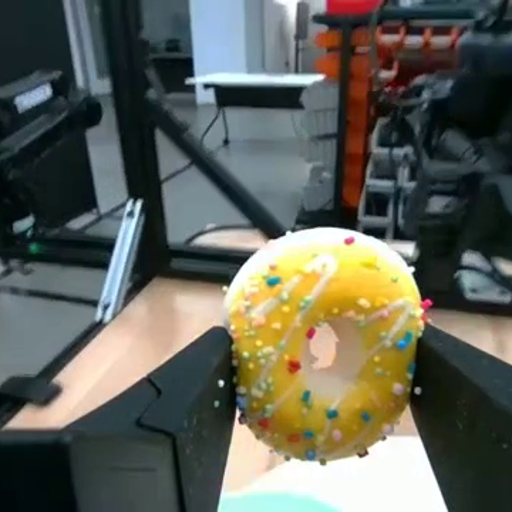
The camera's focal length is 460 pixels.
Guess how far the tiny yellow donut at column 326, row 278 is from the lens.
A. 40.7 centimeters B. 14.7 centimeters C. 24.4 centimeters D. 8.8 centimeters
D.
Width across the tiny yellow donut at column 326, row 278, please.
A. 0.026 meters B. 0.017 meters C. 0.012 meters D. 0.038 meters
D.
